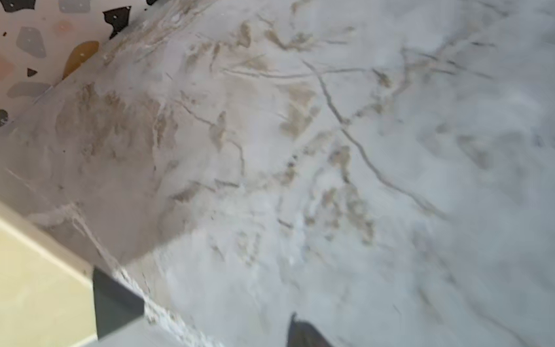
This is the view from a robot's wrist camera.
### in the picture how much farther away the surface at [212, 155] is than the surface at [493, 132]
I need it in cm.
5.9

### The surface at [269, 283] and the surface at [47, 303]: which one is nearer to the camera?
surface at [47, 303]

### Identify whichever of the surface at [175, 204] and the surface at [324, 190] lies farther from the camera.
surface at [175, 204]

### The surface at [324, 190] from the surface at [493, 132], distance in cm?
7.2

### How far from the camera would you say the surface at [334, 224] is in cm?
23.6

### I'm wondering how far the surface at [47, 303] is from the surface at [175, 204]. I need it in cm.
10.0

